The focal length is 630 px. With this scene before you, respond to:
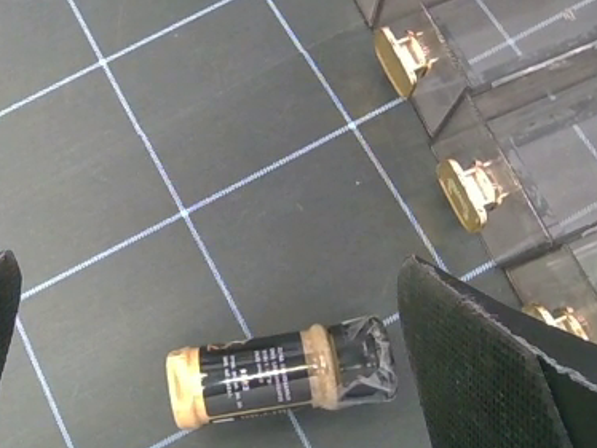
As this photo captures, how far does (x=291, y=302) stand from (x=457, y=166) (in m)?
0.11

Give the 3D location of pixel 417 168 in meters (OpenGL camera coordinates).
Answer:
(0.066, 0.032, -0.360)

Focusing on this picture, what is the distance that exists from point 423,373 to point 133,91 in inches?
10.97

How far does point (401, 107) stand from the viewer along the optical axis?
14.50 inches

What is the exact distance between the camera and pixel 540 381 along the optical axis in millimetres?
91

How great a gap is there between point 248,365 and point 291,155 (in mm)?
125

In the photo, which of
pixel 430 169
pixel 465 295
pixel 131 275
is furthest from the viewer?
pixel 430 169

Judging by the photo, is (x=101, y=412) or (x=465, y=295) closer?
(x=465, y=295)

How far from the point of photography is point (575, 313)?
299mm

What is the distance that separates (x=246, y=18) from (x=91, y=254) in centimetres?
17.0

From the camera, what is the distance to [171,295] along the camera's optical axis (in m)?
0.34

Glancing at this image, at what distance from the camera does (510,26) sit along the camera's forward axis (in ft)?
1.26

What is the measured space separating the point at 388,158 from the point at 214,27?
0.13 m

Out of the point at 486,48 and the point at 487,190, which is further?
the point at 486,48

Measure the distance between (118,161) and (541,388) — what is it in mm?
300

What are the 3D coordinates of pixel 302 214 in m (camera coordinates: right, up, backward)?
(0.001, 0.006, -0.350)

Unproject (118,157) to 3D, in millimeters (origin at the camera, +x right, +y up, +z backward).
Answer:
(-104, 39, -352)

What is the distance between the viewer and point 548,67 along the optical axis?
0.32 meters

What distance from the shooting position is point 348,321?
313 millimetres

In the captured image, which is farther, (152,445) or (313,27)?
(313,27)

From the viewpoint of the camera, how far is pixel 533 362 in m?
0.09

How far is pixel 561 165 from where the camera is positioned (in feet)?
1.20

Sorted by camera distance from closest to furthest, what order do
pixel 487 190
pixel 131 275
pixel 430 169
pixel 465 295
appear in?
pixel 465 295 < pixel 487 190 < pixel 131 275 < pixel 430 169
